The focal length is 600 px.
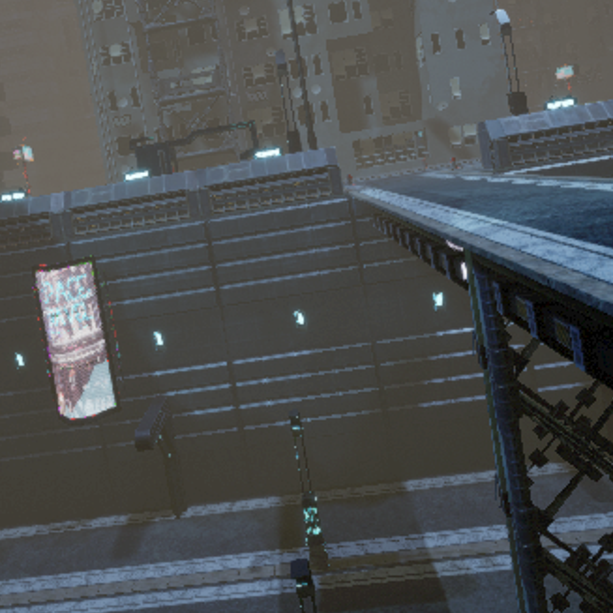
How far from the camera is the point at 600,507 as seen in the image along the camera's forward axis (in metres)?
24.2

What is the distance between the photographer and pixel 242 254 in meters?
24.7

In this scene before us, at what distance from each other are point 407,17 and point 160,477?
105 feet

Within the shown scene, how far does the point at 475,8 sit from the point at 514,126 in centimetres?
1597

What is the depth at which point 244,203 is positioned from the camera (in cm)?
2474

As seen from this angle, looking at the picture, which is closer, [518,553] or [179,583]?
[518,553]

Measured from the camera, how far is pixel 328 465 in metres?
27.2

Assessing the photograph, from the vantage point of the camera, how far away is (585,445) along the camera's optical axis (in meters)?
12.3

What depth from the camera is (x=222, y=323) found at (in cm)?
2558

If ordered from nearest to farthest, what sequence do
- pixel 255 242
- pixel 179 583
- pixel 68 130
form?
pixel 179 583
pixel 255 242
pixel 68 130

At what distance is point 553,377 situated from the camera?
26.4 metres

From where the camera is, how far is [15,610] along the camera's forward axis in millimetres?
22209

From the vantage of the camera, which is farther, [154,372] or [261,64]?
[261,64]

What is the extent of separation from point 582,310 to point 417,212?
7.31 metres

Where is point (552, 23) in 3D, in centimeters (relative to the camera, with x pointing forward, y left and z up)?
(6112, -2535, 2965)

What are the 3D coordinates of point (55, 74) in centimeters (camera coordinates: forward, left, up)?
(6504, 3009, 2773)

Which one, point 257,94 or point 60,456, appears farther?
point 257,94

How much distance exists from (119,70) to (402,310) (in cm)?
2428

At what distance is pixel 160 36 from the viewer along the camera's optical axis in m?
36.8

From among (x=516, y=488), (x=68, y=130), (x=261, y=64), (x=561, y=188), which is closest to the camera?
(x=516, y=488)

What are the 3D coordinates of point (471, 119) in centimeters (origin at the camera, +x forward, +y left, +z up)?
(3756, -1024, 1199)

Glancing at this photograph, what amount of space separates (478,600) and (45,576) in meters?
15.2

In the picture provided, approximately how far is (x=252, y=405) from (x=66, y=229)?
35.5ft
